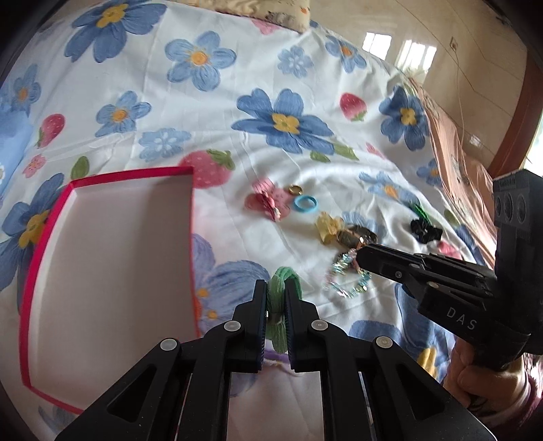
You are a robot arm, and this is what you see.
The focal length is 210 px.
Q1. depth of the surface at (316, 182)
Roughly is fine.
A1. 37 centimetres

Q2. From where the camera stands, is the surface at (349, 349) or the surface at (161, 319) closer?
A2. the surface at (349, 349)

Q3. Report the depth value at the surface at (450, 184). Roughly is fine.
A3. 64 centimetres

